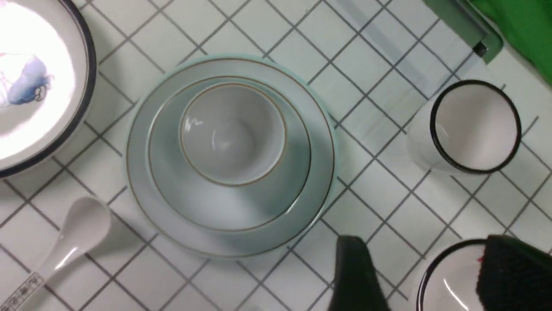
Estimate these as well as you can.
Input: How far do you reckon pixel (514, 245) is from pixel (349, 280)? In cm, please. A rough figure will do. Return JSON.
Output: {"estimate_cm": 4}
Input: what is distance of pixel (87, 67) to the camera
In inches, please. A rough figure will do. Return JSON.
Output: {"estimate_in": 13}
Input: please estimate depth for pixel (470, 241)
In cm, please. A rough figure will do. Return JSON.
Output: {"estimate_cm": 32}
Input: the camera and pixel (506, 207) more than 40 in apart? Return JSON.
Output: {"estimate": false}
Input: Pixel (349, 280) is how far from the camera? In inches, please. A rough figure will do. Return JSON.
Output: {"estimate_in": 3}
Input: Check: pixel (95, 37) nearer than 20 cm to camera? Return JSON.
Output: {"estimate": false}
